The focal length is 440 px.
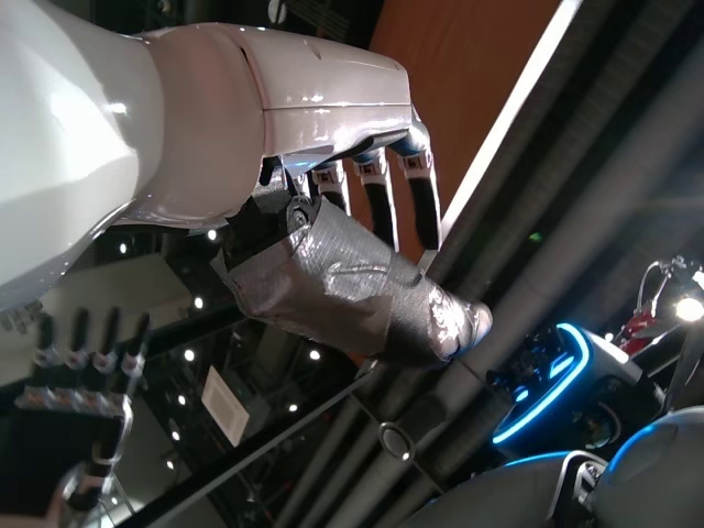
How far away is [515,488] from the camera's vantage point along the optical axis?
0.21 metres

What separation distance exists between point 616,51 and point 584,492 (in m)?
2.15

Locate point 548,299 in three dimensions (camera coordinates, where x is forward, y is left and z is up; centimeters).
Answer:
(216.9, -93.0, -17.6)

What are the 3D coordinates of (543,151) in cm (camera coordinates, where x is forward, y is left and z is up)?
(207.3, -86.9, 54.1)

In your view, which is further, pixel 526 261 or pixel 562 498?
pixel 526 261

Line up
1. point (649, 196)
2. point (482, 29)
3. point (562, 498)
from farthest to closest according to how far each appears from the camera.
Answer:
1. point (649, 196)
2. point (482, 29)
3. point (562, 498)

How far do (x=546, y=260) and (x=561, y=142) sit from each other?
55.9 cm

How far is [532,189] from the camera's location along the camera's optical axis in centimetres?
212.7

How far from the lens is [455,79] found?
20.12 inches

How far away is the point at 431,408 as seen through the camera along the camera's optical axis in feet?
8.68

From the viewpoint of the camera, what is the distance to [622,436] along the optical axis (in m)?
0.34

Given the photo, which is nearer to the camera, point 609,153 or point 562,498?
point 562,498

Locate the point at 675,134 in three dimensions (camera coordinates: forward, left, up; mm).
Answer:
(1739, -1264, 523)

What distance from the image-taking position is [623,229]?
6.324 feet

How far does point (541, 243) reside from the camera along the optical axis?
2166 mm

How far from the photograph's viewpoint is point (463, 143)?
1.706 feet

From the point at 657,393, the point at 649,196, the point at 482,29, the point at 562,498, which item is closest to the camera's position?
the point at 562,498

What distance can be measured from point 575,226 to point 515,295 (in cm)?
46.5

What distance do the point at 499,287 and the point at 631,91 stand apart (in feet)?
3.52

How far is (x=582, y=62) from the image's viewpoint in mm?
1914

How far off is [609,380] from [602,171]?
187.5 centimetres

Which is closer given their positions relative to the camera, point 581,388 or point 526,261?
point 581,388

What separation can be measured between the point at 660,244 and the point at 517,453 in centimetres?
190.5
